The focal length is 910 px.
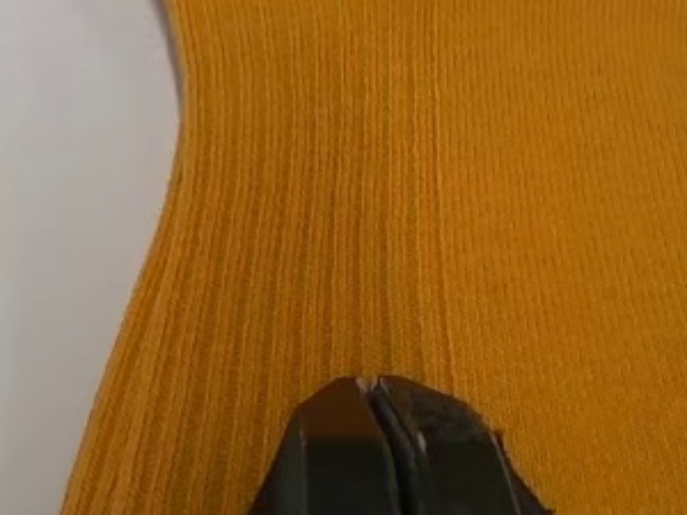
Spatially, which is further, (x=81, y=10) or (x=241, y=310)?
(x=81, y=10)

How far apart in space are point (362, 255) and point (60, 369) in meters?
0.04

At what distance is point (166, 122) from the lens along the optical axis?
0.13 meters

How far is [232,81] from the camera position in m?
0.13

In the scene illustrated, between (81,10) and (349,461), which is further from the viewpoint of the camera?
(81,10)

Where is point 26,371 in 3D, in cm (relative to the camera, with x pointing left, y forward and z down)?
(3.9, 10.8, 1.4)

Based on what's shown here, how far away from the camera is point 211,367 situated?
0.335 ft

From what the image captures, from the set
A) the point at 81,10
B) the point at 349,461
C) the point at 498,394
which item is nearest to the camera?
the point at 349,461

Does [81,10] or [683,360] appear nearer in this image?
[683,360]

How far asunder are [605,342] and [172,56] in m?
0.08

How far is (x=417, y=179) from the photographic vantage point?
0.12 meters

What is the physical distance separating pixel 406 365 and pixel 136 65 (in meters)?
0.07

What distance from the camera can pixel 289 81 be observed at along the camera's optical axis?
5.07 inches

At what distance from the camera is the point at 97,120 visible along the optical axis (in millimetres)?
134

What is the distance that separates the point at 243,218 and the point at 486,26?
0.158 feet

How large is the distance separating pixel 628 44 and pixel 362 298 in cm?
5.7

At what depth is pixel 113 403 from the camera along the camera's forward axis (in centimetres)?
9.9

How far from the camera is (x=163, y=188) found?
12.0 cm

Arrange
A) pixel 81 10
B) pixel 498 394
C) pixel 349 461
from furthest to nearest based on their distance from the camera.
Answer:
pixel 81 10
pixel 498 394
pixel 349 461

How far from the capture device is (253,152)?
0.12m

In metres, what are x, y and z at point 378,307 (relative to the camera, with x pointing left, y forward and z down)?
(-0.004, 0.108, 0.006)

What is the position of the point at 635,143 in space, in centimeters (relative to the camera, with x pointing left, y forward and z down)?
(-3.8, 12.2, -1.5)
